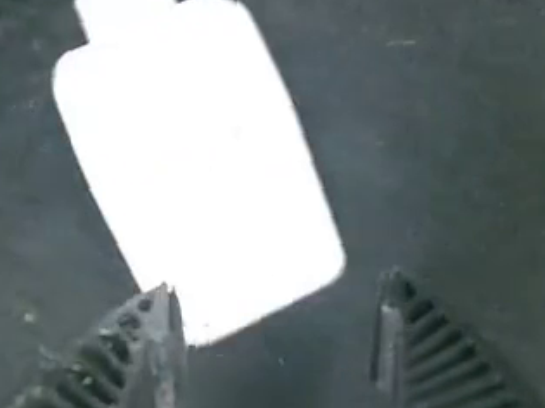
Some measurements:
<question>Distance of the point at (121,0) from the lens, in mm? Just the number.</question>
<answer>120</answer>
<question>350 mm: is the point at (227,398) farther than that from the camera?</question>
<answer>nope</answer>
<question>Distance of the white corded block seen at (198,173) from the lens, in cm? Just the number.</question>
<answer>13.1</answer>
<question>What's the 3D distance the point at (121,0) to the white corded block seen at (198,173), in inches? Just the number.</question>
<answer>1.2</answer>
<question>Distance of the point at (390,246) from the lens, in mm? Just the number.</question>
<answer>149</answer>
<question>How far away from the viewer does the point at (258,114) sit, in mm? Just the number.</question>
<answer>131</answer>
